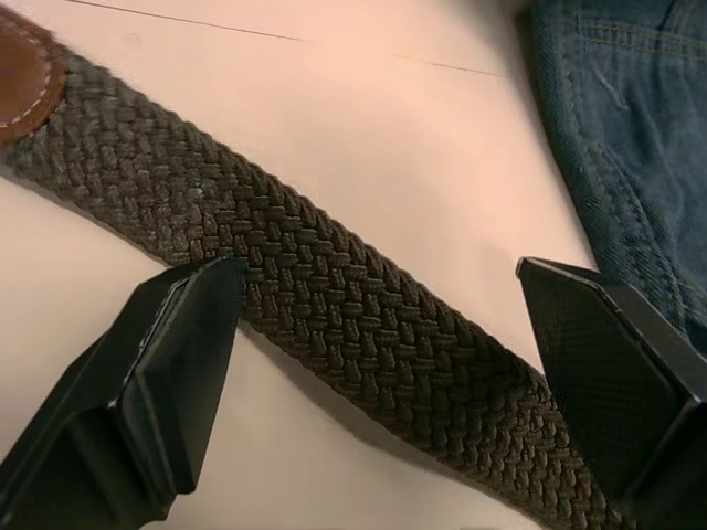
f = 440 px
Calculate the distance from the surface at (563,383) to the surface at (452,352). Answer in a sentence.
The estimated distance from the surface at (452,352) to the surface at (563,383) is 2.3 cm.
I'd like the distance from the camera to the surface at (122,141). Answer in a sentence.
The distance between the lens and the surface at (122,141) is 9.3 cm.
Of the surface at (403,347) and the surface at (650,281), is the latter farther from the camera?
Yes
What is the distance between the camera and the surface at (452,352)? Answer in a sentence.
The z-distance from the camera to the surface at (452,352) is 9.5 cm.
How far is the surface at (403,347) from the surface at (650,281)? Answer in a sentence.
Taking depth into account, the surface at (403,347) and the surface at (650,281) are 9.1 cm apart.
